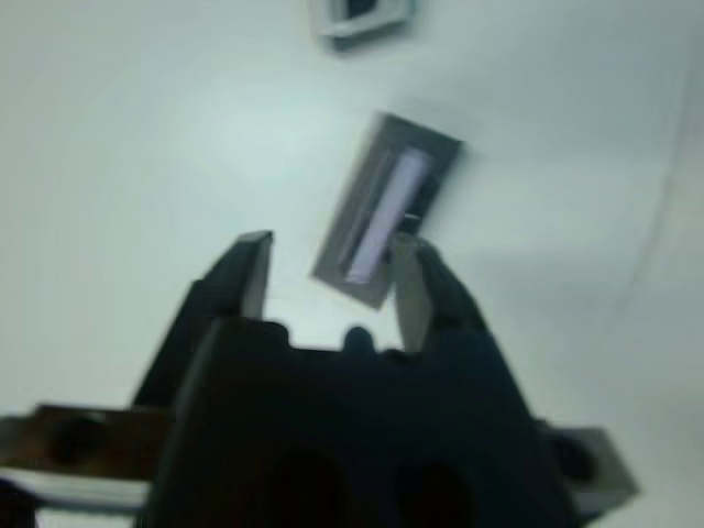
How far does the point at (290, 74) sit from the point at (510, 298), in centimetres?
Approximately 21.8 cm
Tell me how far into the scene the point at (352, 156) sits, measured from the camera. I need it in centimetres.
Approximately 23.0 cm
Distance of the point at (121, 266) from the lens, in centimetres?
Approximately 31.8 cm
Which one is closer up, the point at (603, 338) or the point at (290, 74)?
The point at (603, 338)
